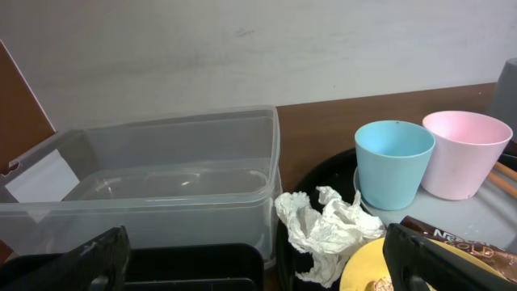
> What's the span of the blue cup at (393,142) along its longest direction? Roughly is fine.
10cm.
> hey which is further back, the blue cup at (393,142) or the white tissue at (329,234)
The blue cup.
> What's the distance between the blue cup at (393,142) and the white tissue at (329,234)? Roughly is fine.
14cm.
